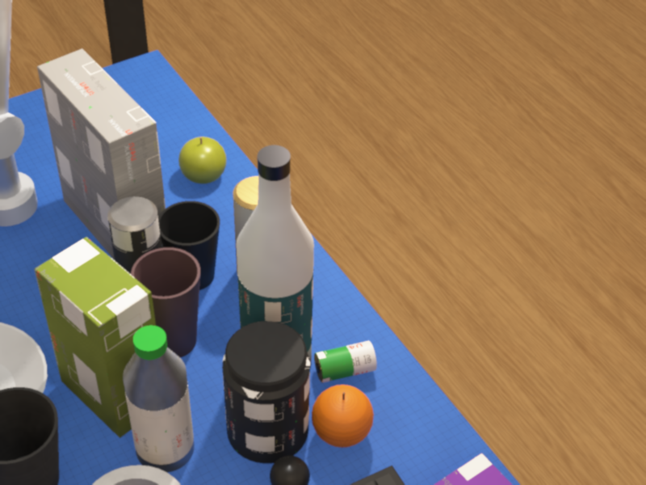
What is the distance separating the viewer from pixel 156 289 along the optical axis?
4.025 feet

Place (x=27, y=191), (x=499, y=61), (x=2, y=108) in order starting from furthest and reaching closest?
(x=499, y=61), (x=27, y=191), (x=2, y=108)

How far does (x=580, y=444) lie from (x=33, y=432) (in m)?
1.354

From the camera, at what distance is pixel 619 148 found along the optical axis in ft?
9.240

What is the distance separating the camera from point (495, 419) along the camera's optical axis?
7.349ft

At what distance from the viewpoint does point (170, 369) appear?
41.27 inches

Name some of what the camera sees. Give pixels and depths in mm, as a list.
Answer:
- box (94, 326): 1043 mm

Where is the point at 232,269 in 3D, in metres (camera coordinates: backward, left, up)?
(-1.332, 0.107, -0.032)

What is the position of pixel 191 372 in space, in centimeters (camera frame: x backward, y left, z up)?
(-122.6, 14.2, -14.1)

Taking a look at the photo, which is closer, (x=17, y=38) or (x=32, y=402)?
(x=32, y=402)

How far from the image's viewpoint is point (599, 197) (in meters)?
2.691

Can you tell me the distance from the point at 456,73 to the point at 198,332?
1.901 m

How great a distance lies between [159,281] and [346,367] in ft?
0.728

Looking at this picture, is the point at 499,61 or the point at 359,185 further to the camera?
the point at 499,61

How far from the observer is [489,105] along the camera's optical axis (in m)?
2.923

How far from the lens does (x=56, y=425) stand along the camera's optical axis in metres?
1.058

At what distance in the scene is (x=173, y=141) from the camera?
1.488m

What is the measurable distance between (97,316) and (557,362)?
4.871 feet
